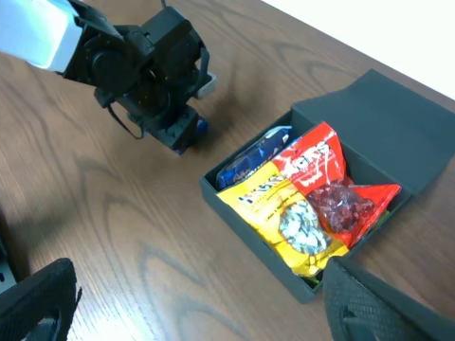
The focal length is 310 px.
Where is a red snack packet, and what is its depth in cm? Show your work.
Pixel: (351, 205)
Edges: (289, 146), (377, 220)
Apparent span = sqrt((377 - 289)**2 + (220 - 146)**2) = 115 px
Actual span ~ 14.8 cm
Depth = focal length * actual span / apparent span = 310 * 14.8 / 115 = 39.9 cm
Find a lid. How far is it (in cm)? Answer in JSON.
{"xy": [405, 133], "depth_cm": 50.6}
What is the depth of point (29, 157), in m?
0.58
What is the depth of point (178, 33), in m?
0.35
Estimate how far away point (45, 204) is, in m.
0.52
